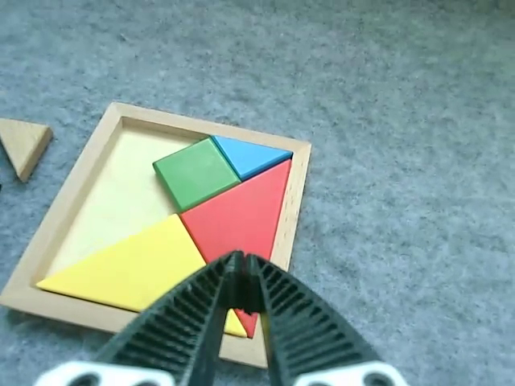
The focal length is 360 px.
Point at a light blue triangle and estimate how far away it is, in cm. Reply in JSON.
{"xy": [250, 155], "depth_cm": 20.0}
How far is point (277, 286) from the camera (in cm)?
10.5
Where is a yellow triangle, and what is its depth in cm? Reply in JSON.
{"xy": [129, 266], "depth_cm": 16.4}
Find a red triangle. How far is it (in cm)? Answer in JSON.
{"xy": [242, 218], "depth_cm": 18.1}
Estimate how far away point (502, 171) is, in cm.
21.6
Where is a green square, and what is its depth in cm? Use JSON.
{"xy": [195, 172], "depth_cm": 19.2}
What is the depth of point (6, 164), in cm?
19.9
